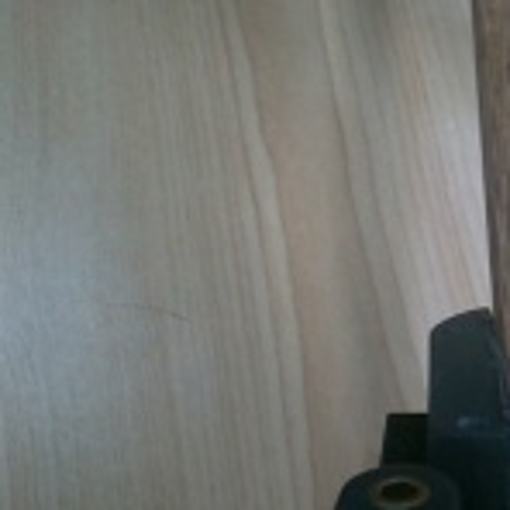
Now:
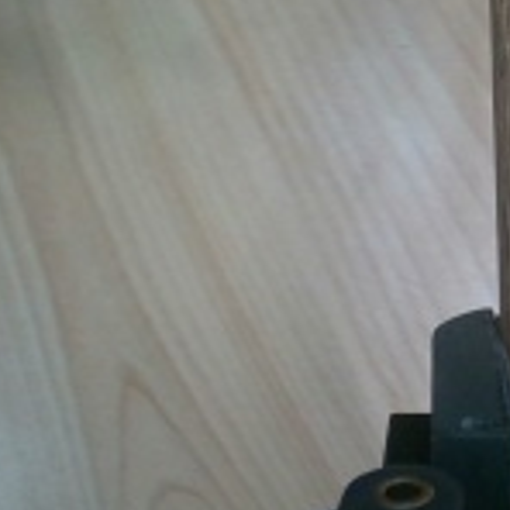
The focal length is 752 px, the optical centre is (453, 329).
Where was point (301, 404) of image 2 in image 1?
out of view
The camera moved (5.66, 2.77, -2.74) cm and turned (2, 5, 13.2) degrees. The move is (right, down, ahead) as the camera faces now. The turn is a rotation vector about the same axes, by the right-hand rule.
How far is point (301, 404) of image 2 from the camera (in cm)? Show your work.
Match in image 1: out of view, so can't triangulate
Estimated depth: about 18.4 cm
